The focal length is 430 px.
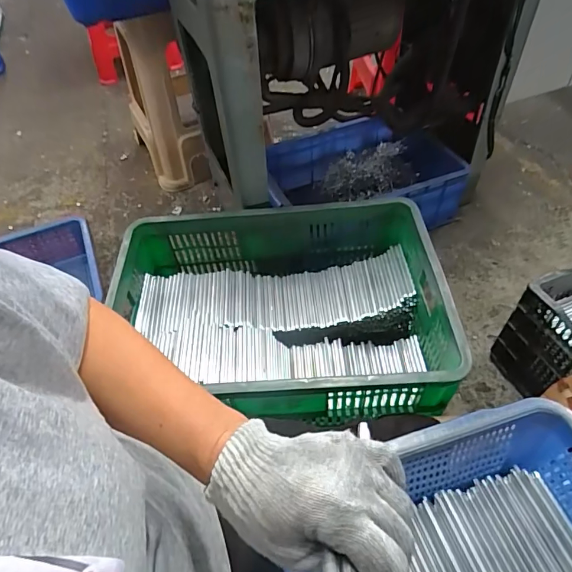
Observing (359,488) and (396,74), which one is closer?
(359,488)

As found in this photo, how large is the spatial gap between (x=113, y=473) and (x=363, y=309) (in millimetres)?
705

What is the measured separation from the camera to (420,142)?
126.8 centimetres

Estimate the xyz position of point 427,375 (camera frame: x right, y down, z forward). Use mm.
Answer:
(213, 135, 650)

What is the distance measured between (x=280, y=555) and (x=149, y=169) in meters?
1.52

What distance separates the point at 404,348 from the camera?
923 mm

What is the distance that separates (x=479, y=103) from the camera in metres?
1.14

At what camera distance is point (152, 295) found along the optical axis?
0.92 m

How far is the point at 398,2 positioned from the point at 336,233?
464 mm

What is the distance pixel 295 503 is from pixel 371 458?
0.06 m

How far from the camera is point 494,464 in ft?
1.72

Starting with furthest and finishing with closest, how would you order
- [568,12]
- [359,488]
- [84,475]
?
[568,12]
[359,488]
[84,475]

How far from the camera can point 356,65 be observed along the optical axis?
162.1 centimetres

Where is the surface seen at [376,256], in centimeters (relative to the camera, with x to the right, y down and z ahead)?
(20.9, -6.9, 100.3)

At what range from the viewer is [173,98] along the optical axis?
1295mm

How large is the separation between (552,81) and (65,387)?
133.1cm

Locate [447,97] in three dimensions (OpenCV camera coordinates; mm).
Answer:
(420, -493, 1128)

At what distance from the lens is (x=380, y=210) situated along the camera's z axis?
0.94 meters

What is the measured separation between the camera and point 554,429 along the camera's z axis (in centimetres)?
48.1

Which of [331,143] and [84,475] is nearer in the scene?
[84,475]

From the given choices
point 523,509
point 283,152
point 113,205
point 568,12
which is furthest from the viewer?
point 113,205

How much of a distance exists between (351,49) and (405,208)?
0.36m
